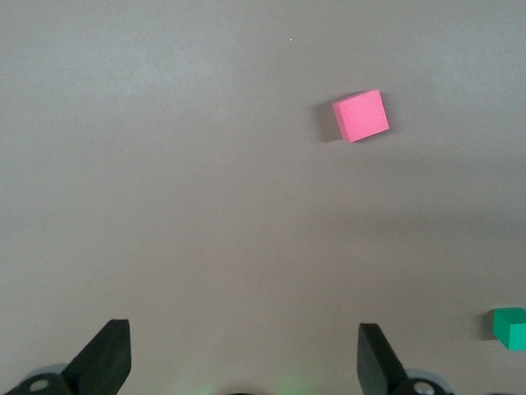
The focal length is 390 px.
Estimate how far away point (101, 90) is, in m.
0.605
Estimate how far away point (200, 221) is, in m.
0.652
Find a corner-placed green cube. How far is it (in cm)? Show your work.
Position in the image: (516, 328)
Endpoints: (517, 308), (517, 349)
Span in pixels = 349 − 308 = 41 px
Actual span ≈ 6.8 cm
Depth = focal length × actual span ÷ span in pixels = 390 × 6.8 ÷ 41 = 64.7 cm
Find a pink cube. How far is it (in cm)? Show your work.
Position in the image: (360, 113)
Endpoints: (338, 123), (383, 109)
Span in pixels = √((383 − 338)² + (123 − 109)²) = 47 px
Actual span ≈ 6.7 cm
Depth = focal length × actual span ÷ span in pixels = 390 × 6.7 ÷ 47 = 55.6 cm
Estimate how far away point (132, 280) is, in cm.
68.0
